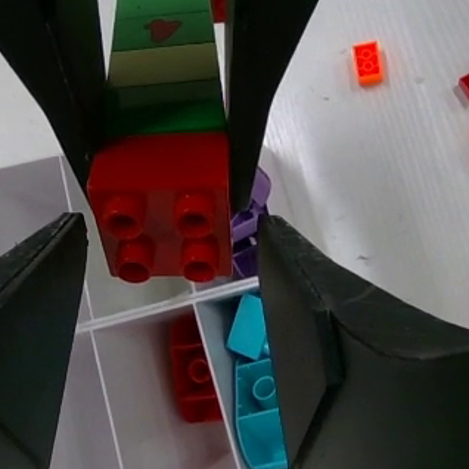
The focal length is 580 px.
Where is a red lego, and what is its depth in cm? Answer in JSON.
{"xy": [157, 189], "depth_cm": 13.0}
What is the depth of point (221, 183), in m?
0.13
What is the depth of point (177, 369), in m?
0.35
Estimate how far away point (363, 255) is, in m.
0.36
